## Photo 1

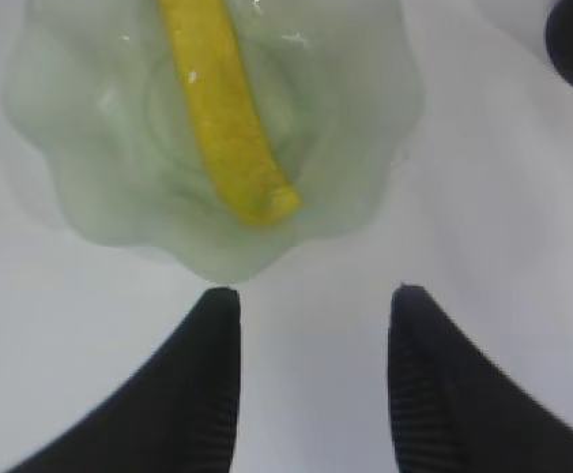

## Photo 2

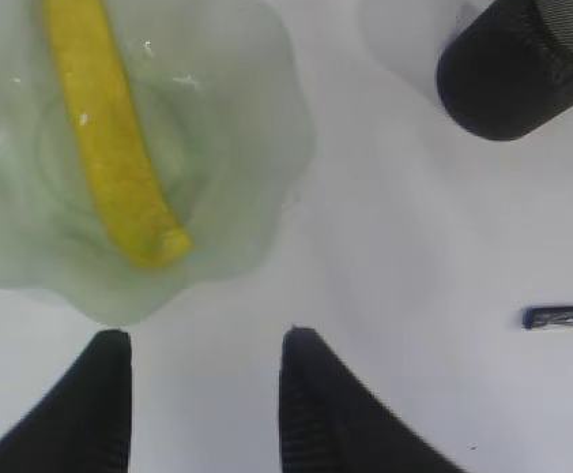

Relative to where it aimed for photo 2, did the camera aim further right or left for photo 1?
left
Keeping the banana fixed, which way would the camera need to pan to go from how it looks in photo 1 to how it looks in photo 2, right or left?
right
